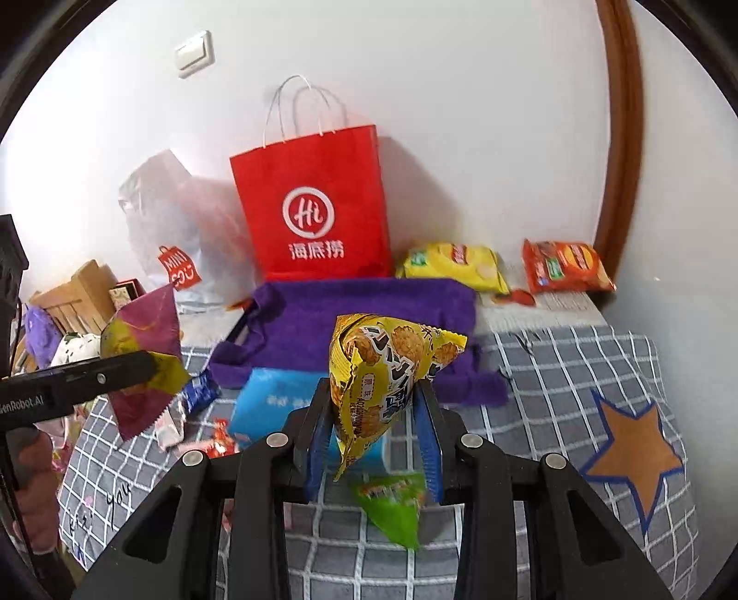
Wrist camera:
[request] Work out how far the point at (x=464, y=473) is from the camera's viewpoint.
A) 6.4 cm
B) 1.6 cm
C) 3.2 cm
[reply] A) 6.4 cm
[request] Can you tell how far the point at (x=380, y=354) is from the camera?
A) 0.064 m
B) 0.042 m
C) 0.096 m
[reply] C) 0.096 m
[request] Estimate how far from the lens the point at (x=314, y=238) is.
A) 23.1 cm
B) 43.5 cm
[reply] B) 43.5 cm
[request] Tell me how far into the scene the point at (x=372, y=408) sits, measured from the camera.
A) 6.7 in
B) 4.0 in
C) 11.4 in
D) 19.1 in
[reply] B) 4.0 in
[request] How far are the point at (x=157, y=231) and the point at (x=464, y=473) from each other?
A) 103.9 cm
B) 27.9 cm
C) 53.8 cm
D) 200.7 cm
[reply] C) 53.8 cm
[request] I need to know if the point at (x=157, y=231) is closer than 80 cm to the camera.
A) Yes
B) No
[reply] A) Yes
